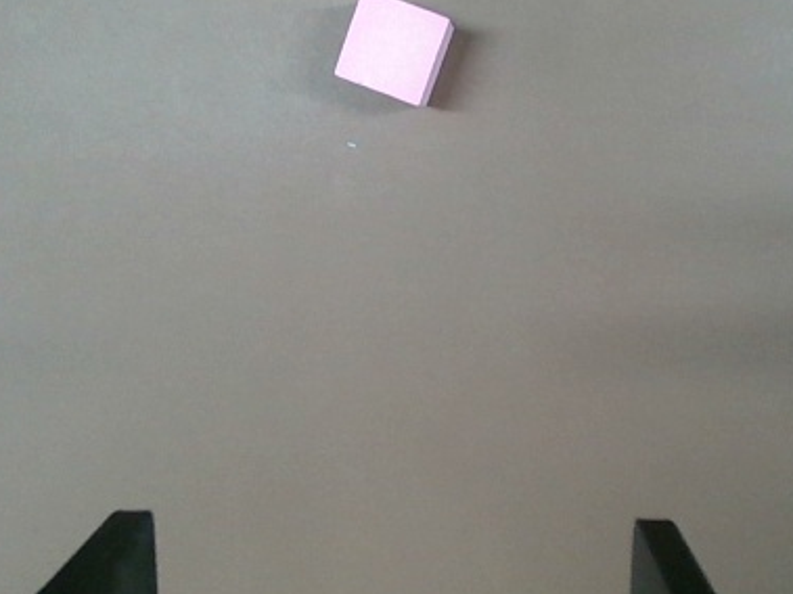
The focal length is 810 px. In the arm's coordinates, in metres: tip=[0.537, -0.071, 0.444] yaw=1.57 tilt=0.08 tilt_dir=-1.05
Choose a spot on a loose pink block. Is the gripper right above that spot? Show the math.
Loose pink block: pixel (392, 51)
Spot straight below the gripper: (472, 261)
Gap right in the image: about -0.047 m
Gap up in the image: about 0.147 m
Image right, in the arm's axes = (cos(yaw), sin(yaw)) = (cos(1.57), sin(1.57)) = (0.001, 1.000)
Image up, in the arm's axes = (-sin(yaw), cos(yaw)) = (-1.000, 0.001)
Move = gap right * image right + gap up * image up = -0.047 * (0.001, 1.000) + 0.147 * (-1.000, 0.001) = (-0.147, -0.047) m
Goal = tip + move = (0.537, -0.071) + (-0.147, -0.047) = (0.390, -0.118) m
Distance to move = sqrt((-0.147)^2 + (-0.047)^2) = 0.154 m
Lined up (within 0.02 m)? 0.154 >= 0.02, so no
